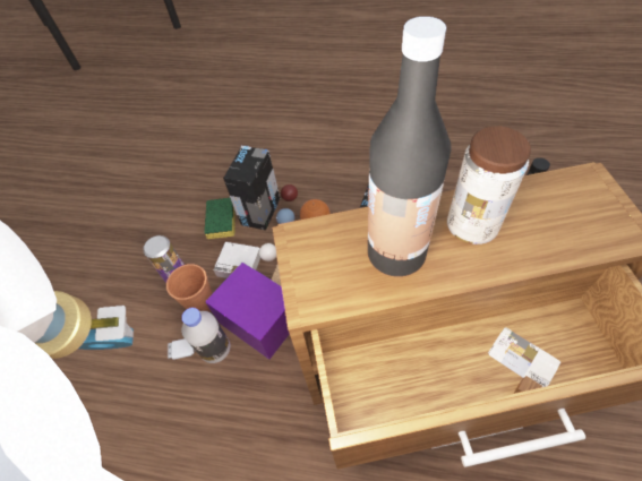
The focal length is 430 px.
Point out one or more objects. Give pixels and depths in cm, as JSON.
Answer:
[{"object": "bottle", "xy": [409, 157], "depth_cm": 38.0}, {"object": "box", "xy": [251, 309], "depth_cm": 80.4}, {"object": "plug", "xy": [179, 350], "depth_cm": 86.4}, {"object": "jar", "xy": [487, 183], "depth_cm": 46.3}]

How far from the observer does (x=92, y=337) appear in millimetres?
521

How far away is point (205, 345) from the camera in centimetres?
78.3

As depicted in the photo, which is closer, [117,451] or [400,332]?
[400,332]

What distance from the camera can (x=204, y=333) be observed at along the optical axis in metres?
0.77

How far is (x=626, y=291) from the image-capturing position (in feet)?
1.89

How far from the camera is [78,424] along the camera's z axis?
22.7 centimetres

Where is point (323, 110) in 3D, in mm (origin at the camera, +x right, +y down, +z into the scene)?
(6, -381, 1262)

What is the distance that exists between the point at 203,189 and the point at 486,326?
0.77 m

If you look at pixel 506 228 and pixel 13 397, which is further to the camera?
pixel 506 228

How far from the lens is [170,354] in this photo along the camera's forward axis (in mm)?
862

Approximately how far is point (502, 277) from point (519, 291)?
10.3 centimetres

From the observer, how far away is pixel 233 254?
3.155 ft

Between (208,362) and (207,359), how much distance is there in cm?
2.2

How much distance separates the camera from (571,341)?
2.108 ft

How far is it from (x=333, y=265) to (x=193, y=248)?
556 mm

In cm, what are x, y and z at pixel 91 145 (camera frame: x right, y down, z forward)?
(-66.4, -27.4, 124.8)

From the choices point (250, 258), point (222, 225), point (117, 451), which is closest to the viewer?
point (117, 451)
